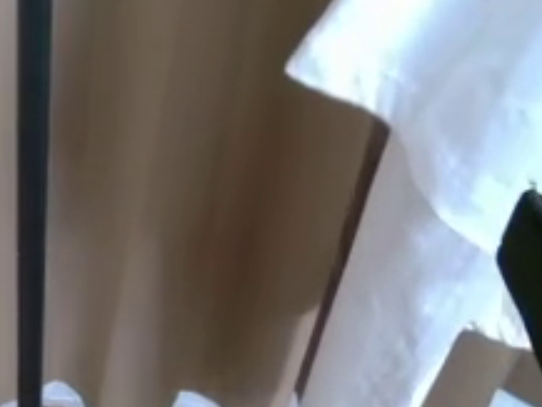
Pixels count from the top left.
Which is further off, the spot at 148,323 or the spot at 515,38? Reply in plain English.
The spot at 148,323 is farther.
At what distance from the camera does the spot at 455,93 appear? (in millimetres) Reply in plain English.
I'd estimate 316 mm.
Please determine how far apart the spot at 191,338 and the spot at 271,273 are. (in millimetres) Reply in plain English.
About 138 mm apart.
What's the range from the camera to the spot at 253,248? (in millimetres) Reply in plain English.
The camera is 893 mm from the spot at 253,248.
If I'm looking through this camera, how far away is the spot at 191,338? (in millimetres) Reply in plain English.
963 mm.
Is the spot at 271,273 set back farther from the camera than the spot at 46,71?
Yep
